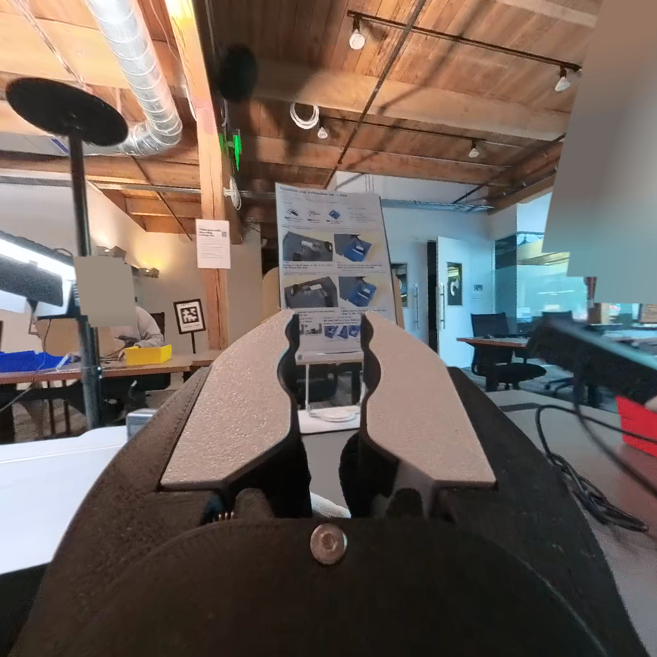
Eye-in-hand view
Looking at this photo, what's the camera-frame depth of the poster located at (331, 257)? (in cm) Its depth is about 75.0cm.
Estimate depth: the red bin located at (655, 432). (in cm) 47.3cm, roughly.
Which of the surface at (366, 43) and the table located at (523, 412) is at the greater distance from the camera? The more distant is the surface at (366, 43).
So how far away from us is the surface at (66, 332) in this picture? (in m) 1.697m, roughly.
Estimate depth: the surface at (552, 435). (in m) About 0.587m from the camera.
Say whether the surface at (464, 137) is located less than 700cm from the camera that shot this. Yes.
